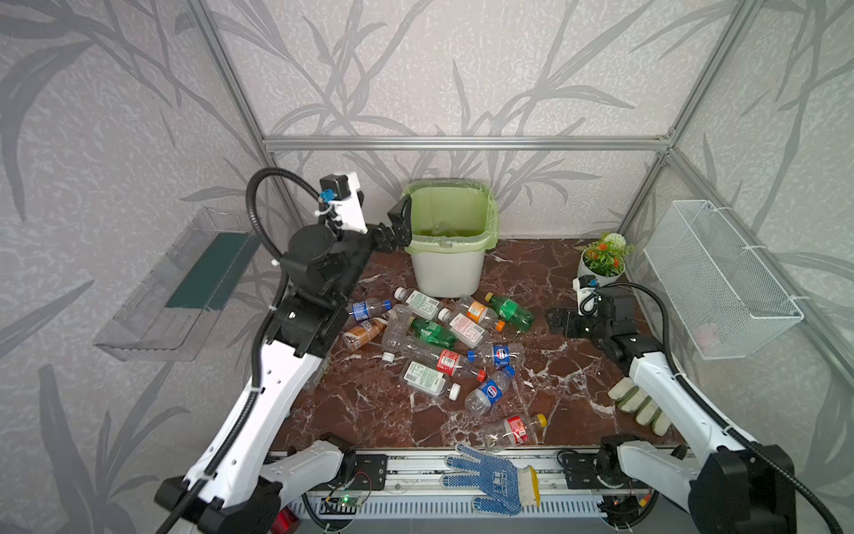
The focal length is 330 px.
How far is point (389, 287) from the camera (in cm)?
110.5
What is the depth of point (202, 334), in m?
0.61
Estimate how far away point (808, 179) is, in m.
0.62
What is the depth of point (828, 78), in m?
0.59
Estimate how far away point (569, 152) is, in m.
1.03
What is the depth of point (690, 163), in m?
0.92
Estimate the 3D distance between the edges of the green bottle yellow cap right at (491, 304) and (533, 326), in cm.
13.8
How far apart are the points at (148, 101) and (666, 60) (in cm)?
116.2
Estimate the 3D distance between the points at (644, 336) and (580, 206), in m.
0.68
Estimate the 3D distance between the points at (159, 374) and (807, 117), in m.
1.36
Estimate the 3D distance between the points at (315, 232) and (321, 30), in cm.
63.4
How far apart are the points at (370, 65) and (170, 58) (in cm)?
41.7
